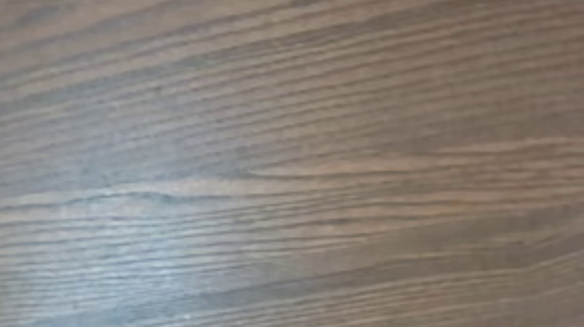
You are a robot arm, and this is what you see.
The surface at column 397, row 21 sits 518 millimeters from the camera.
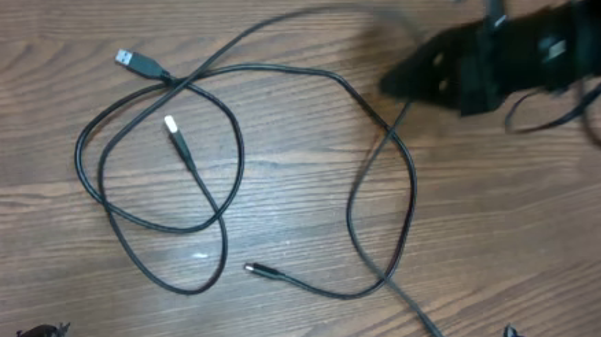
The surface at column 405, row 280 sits 434 millimeters from the camera.
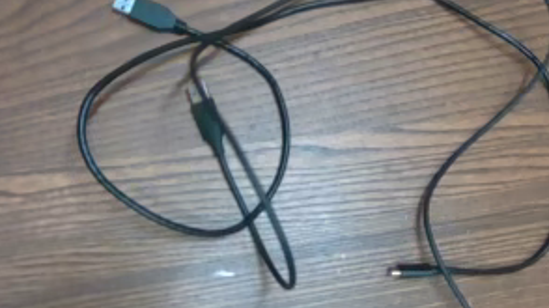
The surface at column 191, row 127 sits 410 millimeters from the camera.
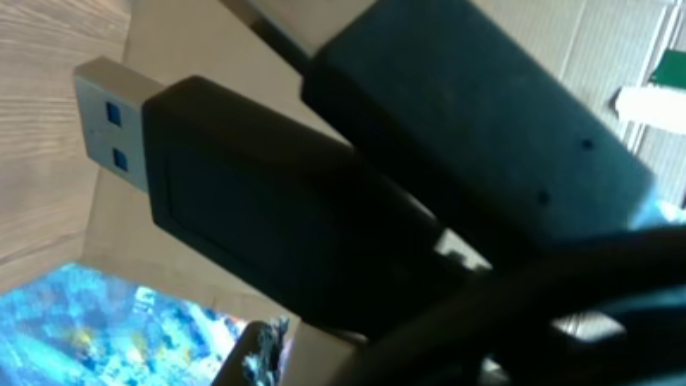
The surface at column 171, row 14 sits 813 millimeters from the camera.
